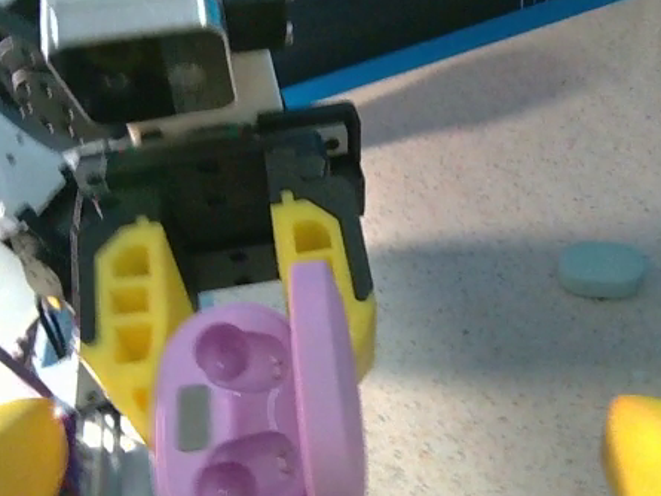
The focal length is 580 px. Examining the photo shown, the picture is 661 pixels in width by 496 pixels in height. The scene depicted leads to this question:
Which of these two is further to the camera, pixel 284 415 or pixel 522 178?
pixel 522 178

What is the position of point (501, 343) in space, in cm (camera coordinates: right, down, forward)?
(12.7, 7.1, 43.8)

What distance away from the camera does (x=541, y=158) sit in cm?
56.1

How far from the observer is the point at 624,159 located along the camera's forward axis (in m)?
0.535

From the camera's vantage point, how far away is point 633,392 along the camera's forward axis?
39.2 centimetres

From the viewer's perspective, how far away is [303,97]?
75.2cm

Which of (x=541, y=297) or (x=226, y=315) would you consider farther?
(x=541, y=297)

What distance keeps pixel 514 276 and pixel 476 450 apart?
14.9 centimetres

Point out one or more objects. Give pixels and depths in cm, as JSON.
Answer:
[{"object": "pale blue case", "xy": [603, 271], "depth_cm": 43.1}]

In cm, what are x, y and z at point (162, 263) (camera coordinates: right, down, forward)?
(-4.9, 0.4, 16.9)

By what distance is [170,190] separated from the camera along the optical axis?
0.625 ft

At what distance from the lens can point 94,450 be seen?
1.410 ft

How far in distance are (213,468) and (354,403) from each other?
0.144ft

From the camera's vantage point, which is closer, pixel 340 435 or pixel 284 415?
pixel 340 435

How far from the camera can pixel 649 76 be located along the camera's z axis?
60.8cm

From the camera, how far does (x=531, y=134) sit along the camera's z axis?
0.588 metres

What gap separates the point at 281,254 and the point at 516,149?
1.531ft

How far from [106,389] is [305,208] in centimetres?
7.4
